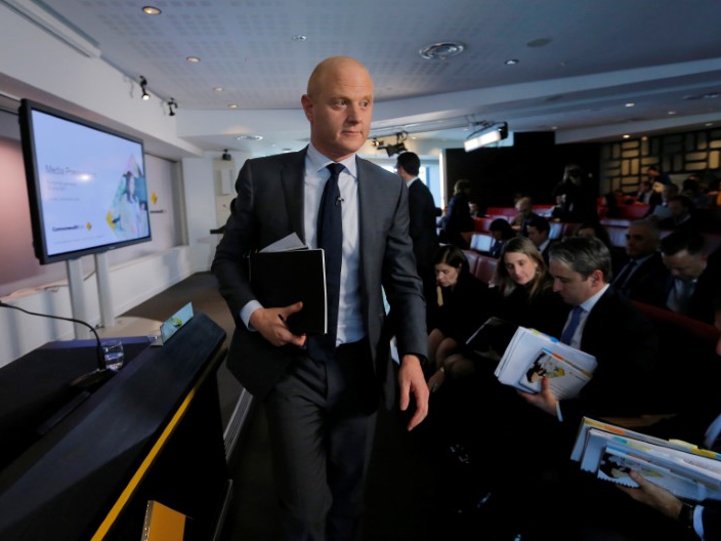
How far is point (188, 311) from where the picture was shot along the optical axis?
1.60 m

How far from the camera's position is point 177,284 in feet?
25.4

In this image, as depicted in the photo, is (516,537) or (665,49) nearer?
(516,537)

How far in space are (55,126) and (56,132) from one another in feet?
0.11

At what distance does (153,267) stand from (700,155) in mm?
12698

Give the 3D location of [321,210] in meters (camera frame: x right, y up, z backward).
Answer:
(-0.09, 0.14, -1.04)

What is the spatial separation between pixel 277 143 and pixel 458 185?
4.68 m

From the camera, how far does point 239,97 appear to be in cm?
640

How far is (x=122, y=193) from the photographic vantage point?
3.33m

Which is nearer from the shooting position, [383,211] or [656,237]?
[383,211]

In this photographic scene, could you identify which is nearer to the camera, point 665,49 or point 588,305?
point 588,305

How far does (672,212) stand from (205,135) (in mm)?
6743

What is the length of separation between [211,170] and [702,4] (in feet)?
26.7

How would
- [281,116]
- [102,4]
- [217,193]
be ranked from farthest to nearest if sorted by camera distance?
[217,193] > [281,116] > [102,4]

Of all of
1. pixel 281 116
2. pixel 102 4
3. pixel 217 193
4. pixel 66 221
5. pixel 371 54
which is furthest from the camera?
pixel 217 193

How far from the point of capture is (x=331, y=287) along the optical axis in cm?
103

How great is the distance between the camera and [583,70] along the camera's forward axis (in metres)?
5.62

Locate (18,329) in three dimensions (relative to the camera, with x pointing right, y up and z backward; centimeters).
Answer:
(-278, -48, -361)

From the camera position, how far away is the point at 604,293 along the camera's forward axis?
1693 millimetres

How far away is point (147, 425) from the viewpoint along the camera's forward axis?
0.93 meters

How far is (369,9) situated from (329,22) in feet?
1.36

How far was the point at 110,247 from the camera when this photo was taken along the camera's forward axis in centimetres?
312

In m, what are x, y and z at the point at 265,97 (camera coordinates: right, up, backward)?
(-1.39, 2.54, -6.42)
